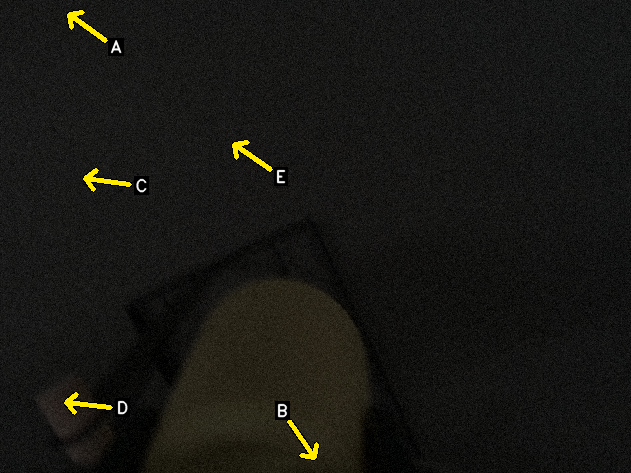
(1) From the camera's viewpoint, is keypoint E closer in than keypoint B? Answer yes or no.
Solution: No.
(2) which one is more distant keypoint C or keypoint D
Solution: Keypoint C.
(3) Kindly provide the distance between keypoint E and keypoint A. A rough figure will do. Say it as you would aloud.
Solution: Twelve centimetres.
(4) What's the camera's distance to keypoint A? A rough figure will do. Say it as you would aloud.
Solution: Twenty-nine centimetres.
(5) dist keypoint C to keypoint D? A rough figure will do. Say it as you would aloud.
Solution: Twenty centimetres.
